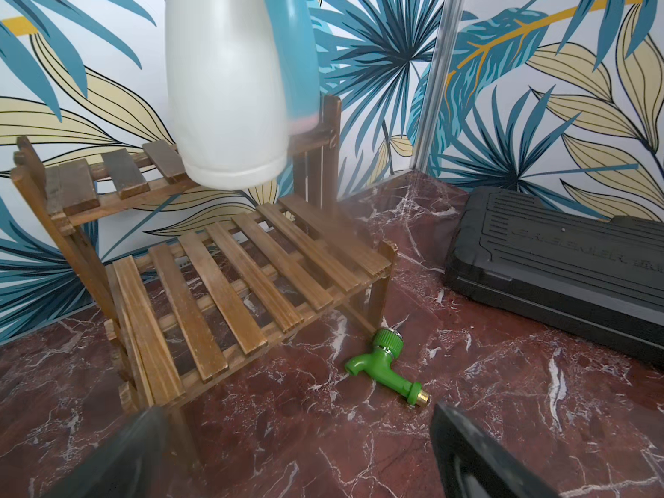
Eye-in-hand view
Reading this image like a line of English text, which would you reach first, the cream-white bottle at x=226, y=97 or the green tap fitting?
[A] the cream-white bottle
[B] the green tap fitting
[A]
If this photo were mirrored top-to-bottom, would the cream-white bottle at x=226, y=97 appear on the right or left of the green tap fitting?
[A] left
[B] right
[A]
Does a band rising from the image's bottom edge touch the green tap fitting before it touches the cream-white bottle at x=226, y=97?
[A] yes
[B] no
[A]
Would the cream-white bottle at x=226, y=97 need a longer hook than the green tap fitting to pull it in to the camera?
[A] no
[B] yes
[A]
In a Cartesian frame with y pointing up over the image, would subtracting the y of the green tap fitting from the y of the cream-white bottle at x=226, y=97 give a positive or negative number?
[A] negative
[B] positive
[B]
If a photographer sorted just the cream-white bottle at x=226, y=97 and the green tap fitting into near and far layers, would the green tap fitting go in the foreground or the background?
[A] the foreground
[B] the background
[B]
